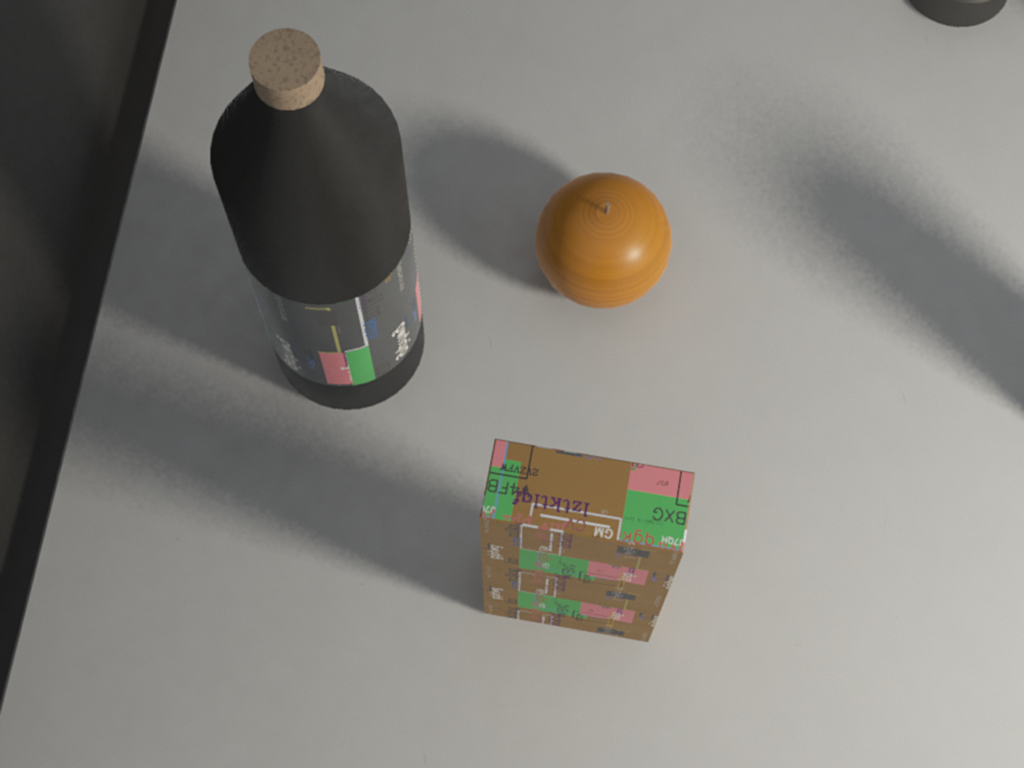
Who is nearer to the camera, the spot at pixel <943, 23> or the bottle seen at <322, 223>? The bottle seen at <322, 223>
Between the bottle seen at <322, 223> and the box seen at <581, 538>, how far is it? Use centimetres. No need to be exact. About 18 centimeters
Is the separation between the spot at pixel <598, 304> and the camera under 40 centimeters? No
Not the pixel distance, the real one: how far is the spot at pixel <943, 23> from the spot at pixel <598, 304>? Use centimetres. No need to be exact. About 30 centimeters
